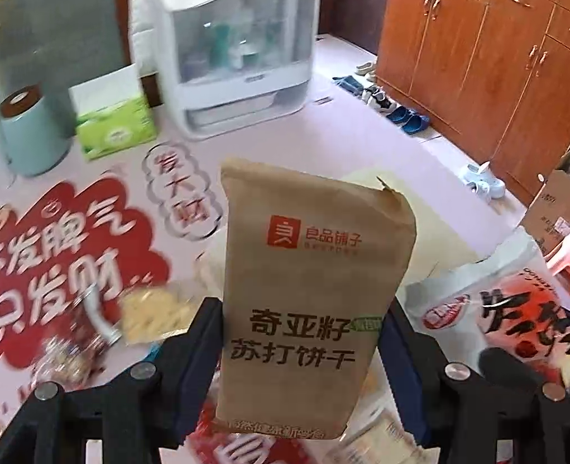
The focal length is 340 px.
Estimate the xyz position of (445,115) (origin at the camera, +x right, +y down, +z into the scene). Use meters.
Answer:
(0.948, -0.684, 1.793)

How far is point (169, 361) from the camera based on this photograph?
8.5 centimetres

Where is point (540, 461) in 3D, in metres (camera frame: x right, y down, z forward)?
(0.054, 0.051, 0.046)

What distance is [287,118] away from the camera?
1.980 ft

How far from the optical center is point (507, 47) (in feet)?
4.07

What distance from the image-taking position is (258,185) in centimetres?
9.5

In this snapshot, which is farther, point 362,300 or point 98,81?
point 98,81

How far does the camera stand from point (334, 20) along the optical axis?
9.329 ft

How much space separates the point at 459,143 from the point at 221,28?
1.78 metres

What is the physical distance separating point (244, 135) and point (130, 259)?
28.7cm

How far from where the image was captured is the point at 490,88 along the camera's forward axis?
4.744 feet

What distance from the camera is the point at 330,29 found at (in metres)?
2.92

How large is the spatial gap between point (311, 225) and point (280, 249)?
0.037 feet

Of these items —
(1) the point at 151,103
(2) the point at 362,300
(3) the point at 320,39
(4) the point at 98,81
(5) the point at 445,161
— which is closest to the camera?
(2) the point at 362,300

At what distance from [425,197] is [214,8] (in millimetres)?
418

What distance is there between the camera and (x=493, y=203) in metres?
1.53

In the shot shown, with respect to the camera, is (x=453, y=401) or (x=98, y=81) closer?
(x=453, y=401)

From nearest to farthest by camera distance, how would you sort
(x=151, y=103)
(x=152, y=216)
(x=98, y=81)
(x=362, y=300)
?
(x=362, y=300), (x=152, y=216), (x=98, y=81), (x=151, y=103)

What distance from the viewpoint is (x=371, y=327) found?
10.5cm

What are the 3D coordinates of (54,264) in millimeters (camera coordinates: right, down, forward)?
(-308, 46, 383)

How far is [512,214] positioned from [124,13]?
180.5cm

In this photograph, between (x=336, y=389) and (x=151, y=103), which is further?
(x=151, y=103)

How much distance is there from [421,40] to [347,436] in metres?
2.06
